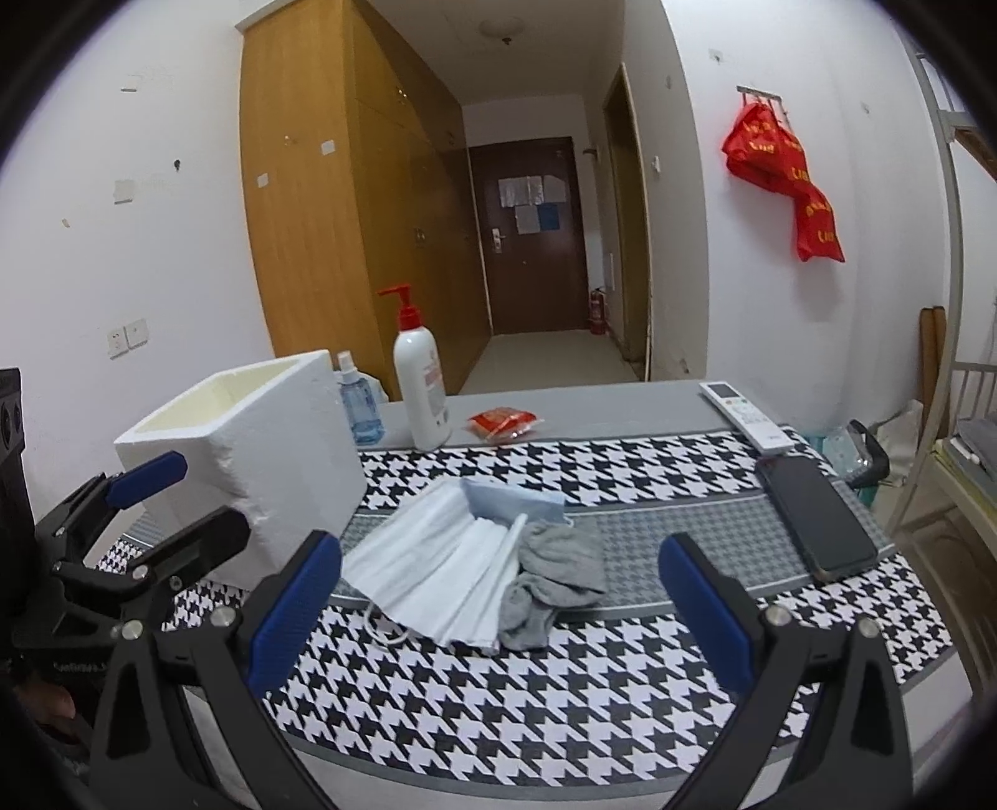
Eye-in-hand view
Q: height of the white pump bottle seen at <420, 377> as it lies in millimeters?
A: It stands 150 mm high.
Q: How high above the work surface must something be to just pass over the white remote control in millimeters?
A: Its top is 20 mm up.
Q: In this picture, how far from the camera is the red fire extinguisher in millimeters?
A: Maybe 3545 mm.
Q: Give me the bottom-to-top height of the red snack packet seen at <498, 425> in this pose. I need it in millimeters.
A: I'd say 29 mm.
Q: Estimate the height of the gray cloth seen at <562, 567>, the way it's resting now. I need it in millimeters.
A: Its top is 36 mm up.
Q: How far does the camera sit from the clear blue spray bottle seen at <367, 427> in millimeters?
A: Roughly 500 mm.
